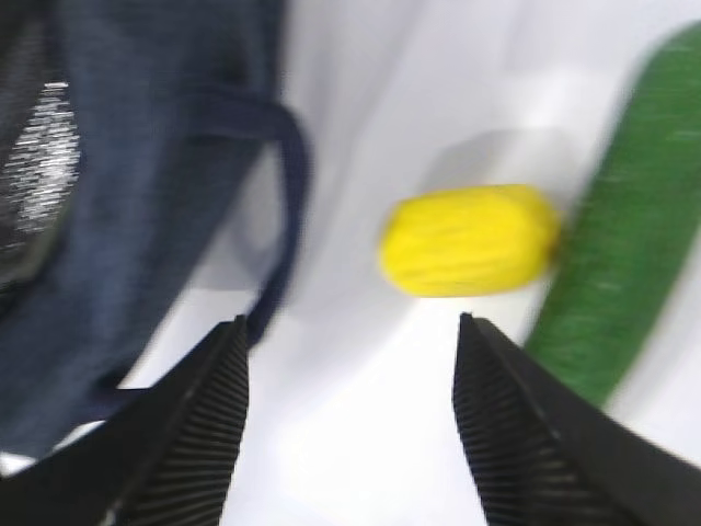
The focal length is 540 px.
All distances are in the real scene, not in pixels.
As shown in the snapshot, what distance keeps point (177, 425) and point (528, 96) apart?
211 mm

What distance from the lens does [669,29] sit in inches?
7.65

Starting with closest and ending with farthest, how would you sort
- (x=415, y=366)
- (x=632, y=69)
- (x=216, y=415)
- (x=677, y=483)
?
1. (x=677, y=483)
2. (x=216, y=415)
3. (x=632, y=69)
4. (x=415, y=366)

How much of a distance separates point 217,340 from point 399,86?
0.23m

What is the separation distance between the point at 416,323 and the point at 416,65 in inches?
5.52

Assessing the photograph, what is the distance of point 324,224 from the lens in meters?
0.34

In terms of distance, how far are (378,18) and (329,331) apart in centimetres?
19.0

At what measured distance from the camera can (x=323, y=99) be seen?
344 millimetres

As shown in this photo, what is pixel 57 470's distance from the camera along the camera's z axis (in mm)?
67

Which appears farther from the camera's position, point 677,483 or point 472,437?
point 472,437

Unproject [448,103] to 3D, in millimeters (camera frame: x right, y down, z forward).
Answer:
(49, -71, 275)

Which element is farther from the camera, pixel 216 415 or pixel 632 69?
pixel 632 69

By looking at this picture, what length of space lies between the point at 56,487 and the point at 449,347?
0.21 m

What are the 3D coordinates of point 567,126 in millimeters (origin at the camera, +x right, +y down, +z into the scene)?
(88, -48, 221)

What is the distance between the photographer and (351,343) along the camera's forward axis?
315mm

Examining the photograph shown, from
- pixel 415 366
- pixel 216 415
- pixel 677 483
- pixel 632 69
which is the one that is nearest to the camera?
pixel 677 483

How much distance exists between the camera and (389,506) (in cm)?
28.1

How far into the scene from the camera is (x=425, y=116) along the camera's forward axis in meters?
0.29

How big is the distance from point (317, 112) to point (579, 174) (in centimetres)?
18.5

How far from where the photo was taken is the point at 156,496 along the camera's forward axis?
69 mm

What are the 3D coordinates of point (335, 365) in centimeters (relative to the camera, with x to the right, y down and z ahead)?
(-1.1, 7.4, 32.4)

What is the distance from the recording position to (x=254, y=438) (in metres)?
0.38

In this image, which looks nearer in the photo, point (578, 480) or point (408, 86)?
point (578, 480)
